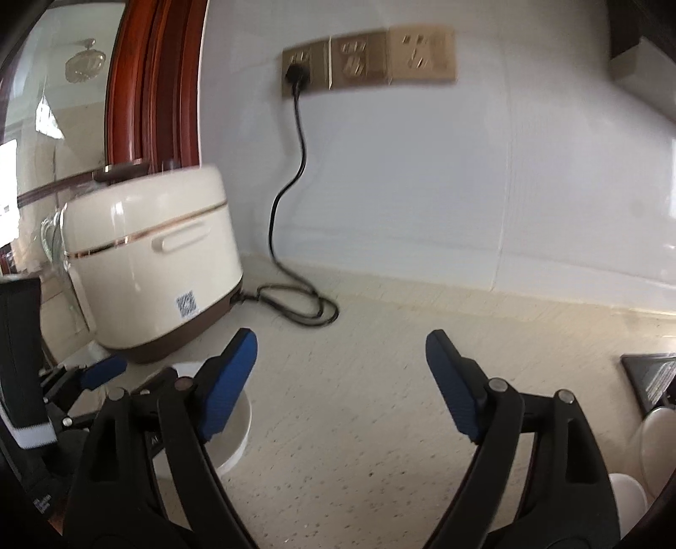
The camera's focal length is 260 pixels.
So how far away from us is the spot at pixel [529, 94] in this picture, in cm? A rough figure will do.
20 cm

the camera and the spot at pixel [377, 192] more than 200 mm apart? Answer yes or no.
yes

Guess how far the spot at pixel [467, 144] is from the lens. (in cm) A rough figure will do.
26 cm

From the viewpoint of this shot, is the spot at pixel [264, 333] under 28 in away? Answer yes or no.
yes

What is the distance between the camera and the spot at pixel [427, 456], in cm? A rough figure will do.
16 cm

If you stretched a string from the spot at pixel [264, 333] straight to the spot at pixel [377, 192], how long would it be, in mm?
241 mm

